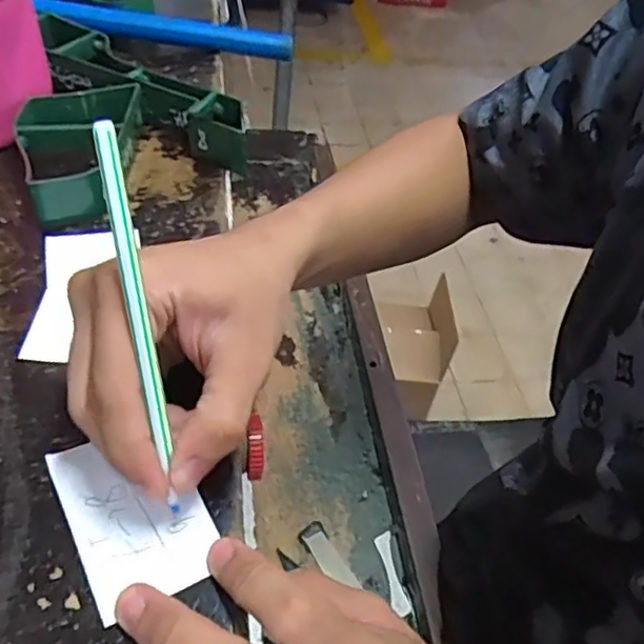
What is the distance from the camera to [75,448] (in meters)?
0.276

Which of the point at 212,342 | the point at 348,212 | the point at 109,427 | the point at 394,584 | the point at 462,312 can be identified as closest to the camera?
the point at 109,427

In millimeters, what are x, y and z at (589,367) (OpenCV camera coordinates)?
(134, 23, 331)

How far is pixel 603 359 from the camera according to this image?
318 mm

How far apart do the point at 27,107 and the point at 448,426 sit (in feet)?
5.381

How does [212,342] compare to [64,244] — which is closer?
[212,342]

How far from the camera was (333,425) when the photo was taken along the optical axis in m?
0.685

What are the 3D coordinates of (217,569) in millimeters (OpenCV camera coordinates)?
(-38, 90, 240)

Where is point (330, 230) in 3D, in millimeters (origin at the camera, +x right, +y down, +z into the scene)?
(5, -47, 339)

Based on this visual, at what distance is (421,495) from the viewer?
600mm

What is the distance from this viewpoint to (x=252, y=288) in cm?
27.5

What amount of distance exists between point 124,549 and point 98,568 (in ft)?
0.037

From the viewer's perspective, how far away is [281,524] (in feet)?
1.957

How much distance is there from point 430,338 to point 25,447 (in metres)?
1.612

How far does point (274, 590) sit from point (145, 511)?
0.068 metres

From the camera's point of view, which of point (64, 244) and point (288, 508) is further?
point (288, 508)

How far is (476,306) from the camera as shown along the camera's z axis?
2.283 m

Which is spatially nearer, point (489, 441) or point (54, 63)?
point (54, 63)

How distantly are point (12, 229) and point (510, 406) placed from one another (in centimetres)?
189.4

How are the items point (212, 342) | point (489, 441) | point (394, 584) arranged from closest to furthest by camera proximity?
point (212, 342) → point (394, 584) → point (489, 441)

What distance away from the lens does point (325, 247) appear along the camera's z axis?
0.339m

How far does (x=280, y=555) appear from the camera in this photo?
1.916 feet

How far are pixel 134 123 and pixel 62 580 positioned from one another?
30.6cm
